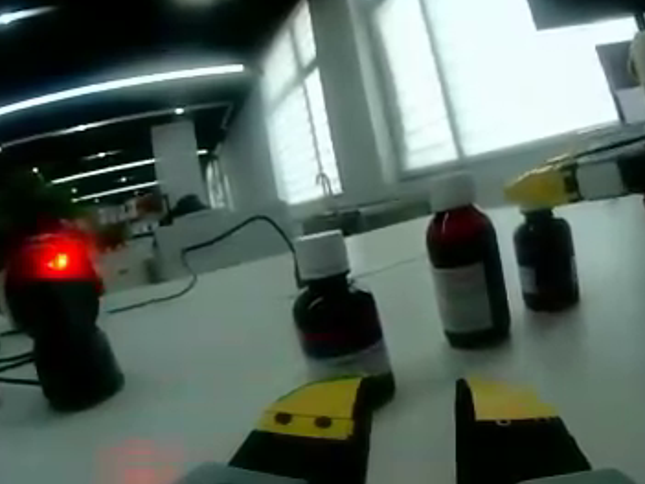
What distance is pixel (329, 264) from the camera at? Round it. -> 21 cm.
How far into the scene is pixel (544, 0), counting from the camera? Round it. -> 80 cm.
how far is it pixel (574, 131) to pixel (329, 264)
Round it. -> 155 cm.
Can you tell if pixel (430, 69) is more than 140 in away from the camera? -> Nope.
